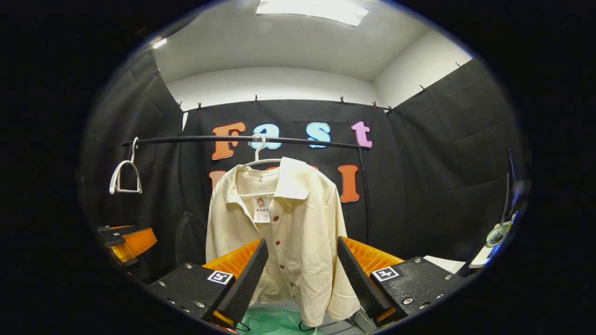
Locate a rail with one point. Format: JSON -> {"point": [242, 138]}
